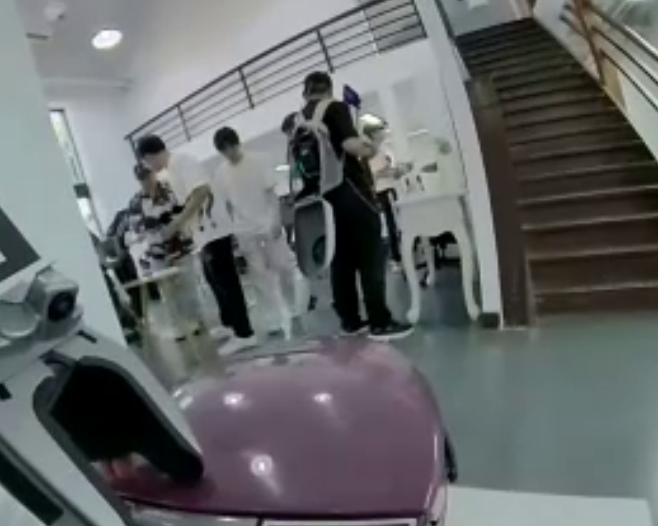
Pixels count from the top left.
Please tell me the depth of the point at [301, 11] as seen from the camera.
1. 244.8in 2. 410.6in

1.

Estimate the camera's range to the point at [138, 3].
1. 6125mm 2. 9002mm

1.

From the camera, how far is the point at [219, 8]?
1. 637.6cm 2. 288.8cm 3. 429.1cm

1.

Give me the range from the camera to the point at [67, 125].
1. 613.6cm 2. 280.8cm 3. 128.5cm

1.

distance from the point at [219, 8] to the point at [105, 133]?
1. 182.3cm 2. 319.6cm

2.

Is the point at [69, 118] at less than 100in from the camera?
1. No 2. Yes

1.

